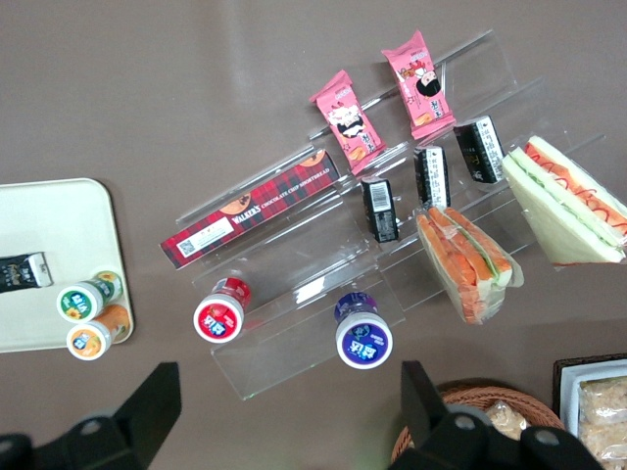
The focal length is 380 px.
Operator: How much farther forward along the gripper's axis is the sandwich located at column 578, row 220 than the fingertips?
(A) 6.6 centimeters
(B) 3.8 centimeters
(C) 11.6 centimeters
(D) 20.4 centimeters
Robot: D
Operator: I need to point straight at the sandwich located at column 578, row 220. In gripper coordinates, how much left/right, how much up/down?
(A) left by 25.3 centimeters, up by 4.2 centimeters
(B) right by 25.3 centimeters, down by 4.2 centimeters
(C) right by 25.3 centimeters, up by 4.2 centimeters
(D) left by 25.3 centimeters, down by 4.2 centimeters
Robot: C
